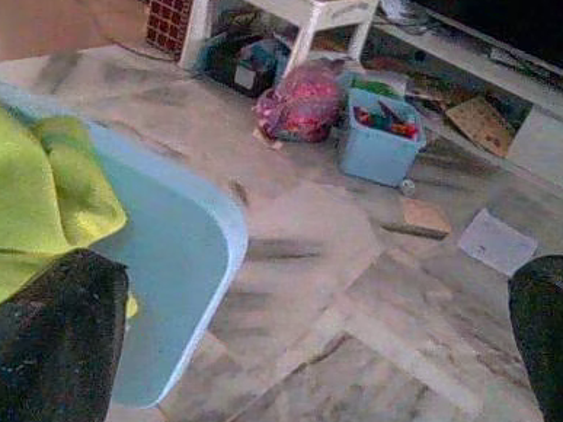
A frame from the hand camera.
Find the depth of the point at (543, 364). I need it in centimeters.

Maybe 9.0 cm.

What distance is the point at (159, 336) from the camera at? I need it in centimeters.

Roughly 40.3 cm.

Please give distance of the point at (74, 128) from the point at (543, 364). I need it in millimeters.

Best guess: 332 mm.

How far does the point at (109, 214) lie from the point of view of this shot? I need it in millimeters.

356 mm from the camera.

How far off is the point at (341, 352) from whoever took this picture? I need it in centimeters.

119.0 cm from the camera.

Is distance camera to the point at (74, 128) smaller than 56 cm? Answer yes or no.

yes

